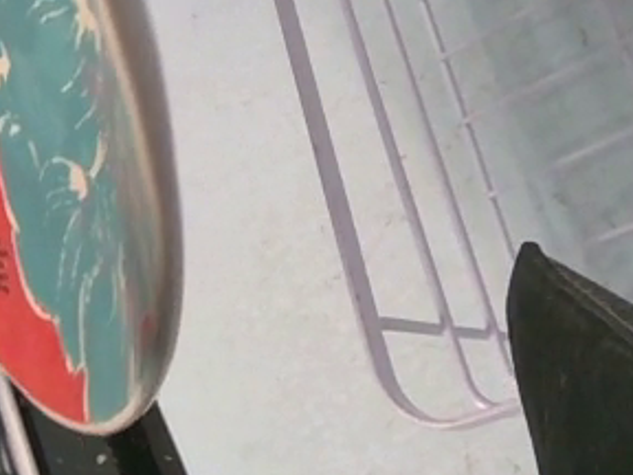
> Depth check: is the spot at column 84, row 458 in front of the spot at column 121, row 234 from the camera's point of view? (Y/N)
N.
> Please tell me the depth of the spot at column 196, row 267 as seen from the camera. (Unit: centimeters)
The camera is 44.1 cm from the spot at column 196, row 267.
> Depth estimate for the spot at column 504, row 361, please. (Unit: centimeters)
35.3 cm, roughly.
> How far does the spot at column 78, row 335 lie from the point of view of this shot, in centimeters?
Approximately 19.3 cm.
> From where this photo was taken, how far away is the spot at column 227, row 434, in centimeters?
Estimated at 41.3 cm.
> How far is the spot at column 141, row 374 from where the picture was taken, in centimeters?
Roughly 16.0 cm.
> Kindly provide the distance between the spot at column 78, row 335 and the spot at column 196, row 267. (Unit: centimeters)
Straight line: 24.8 cm.
